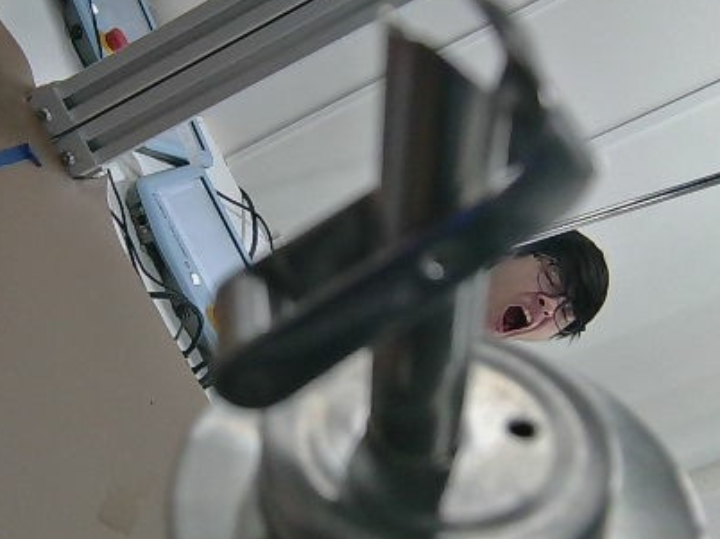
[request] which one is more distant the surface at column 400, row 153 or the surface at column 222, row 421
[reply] The surface at column 222, row 421
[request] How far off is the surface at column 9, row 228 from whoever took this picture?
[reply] ~479mm
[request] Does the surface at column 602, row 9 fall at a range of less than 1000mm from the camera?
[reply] No
